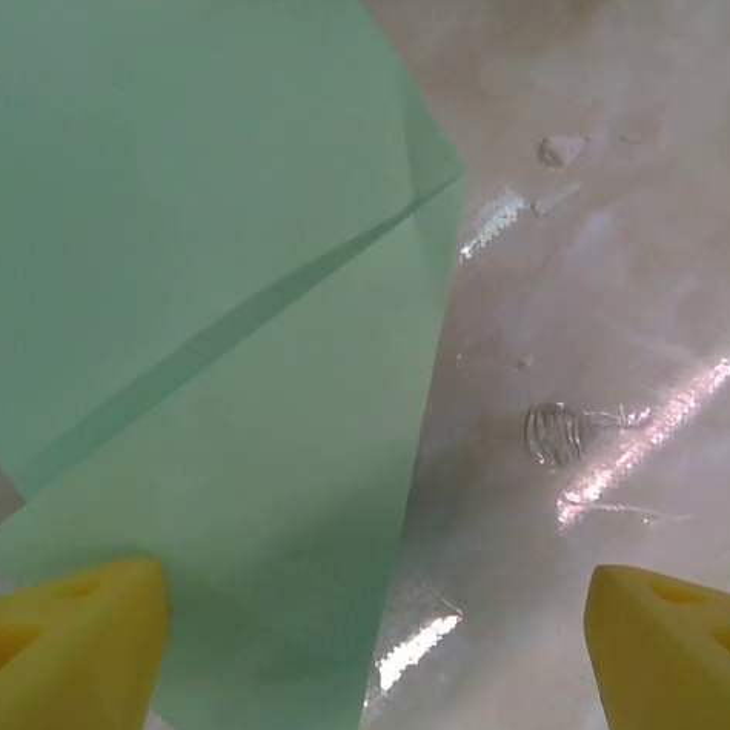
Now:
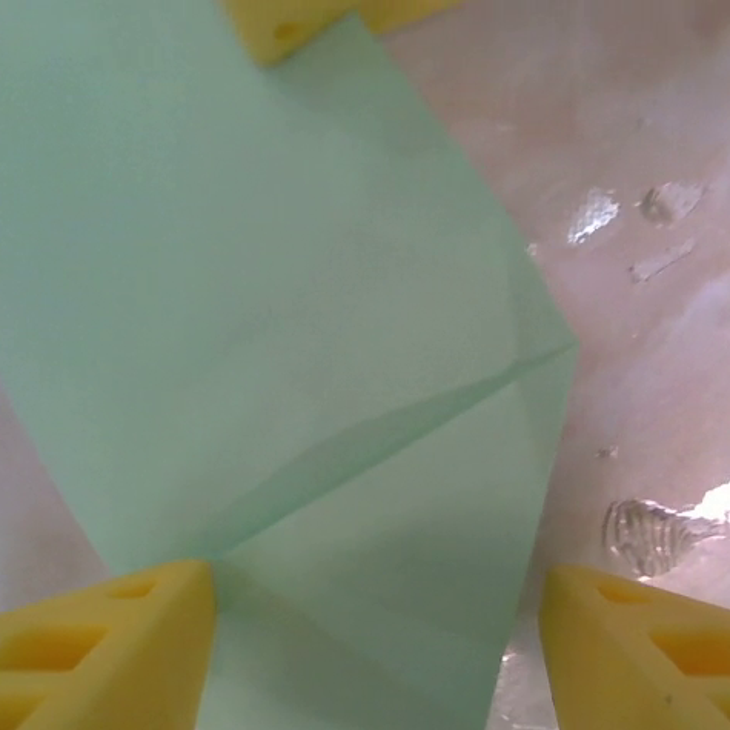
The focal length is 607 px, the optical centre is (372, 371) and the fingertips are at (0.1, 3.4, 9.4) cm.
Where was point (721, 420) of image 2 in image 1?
[611, 328]
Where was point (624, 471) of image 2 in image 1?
[538, 378]
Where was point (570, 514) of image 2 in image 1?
[499, 419]
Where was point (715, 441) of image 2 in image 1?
[608, 347]
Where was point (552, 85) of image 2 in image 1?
[460, 51]
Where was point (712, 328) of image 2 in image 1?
[599, 252]
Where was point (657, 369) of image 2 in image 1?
[558, 289]
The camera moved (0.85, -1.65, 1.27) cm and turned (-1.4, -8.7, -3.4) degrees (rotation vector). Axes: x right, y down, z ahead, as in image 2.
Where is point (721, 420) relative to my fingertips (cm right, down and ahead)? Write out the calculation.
In image 1: (611, 328)
Lens distortion: small
With the camera's turn undone = (611, 328) rotated by (1.4, 8.7, 3.4) degrees = (729, 327)
Parallax in y = 327 - 420 = -93 px
Pixels from centre = 327 - 371 = -44 px
Depth = (focal length * move down - pixels from centre * move ahead) / parallax = (607 * (-1.65) - (-44) * 1.27) / (-93) = (-1001.55 - (-55.88)) / (-93) = -945.67 / (-93) = 10.2 cm
Right of the camera = (x - centre x) * depth / focal length = (721 - 372) * 10.2 / 607 = 5.9 cm
Down from the camera = (y - centre y) * depth / focal length = (420 - 371) * 10.2 / 607 = 0.8 cm
From the fingertips = (right, down, depth) - fingertips = (5.9, 0.8, 10.2) - (0.1, 3.4, 9.4) = (5.8, -2.6, 0.8) cm
Between the fingers? no
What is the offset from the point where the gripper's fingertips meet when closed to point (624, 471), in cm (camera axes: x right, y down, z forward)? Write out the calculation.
In image 1: (538, 378)
Lens distortion: small
With the camera's turn undone = (538, 378) rotated by (1.4, 8.7, 3.4) degrees = (642, 376)
Parallax in y = 376 - 471 = -95 px
Pixels from centre = 376 - 371 = 5 px
Depth = (focal length * move down - pixels from centre * move ahead) / parallax = (607 * (-1.65) - 5 * 1.27) / (-95) = (-1001.55 - 6.35) / (-95) = -1007.9 / (-95) = 10.6 cm
Right of the camera = (x - centre x) * depth / focal length = (624 - 372) * 10.6 / 607 = 4.4 cm
Down from the camera = (y - centre y) * depth / focal length = (471 - 371) * 10.6 / 607 = 1.7 cm
From the fingertips = (right, down, depth) - fingertips = (4.4, 1.7, 10.6) - (0.1, 3.4, 9.4) = (4.3, -1.7, 1.2) cm
Between the fingers? no
